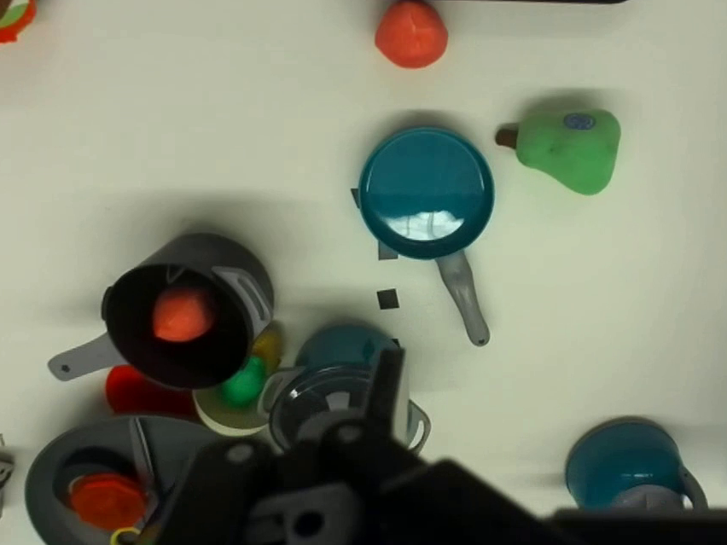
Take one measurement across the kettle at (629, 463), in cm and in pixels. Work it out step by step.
Actual size ≈ 11.5 cm
Edge pixels: (567, 463), (682, 463)
Apparent size = 682 - 567 = 115 px
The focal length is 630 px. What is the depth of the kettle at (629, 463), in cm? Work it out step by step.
Distance from the camera = focal length × actual size / apparent size = 630 × 11.5 / 115 = 63.0 cm
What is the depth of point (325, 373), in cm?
51.0
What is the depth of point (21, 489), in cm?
64.1
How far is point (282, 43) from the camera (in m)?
0.483
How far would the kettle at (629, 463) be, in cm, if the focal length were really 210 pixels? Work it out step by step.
Distance from the camera = focal length × actual size / apparent size = 210 × 11.5 / 115 = 21.0 cm
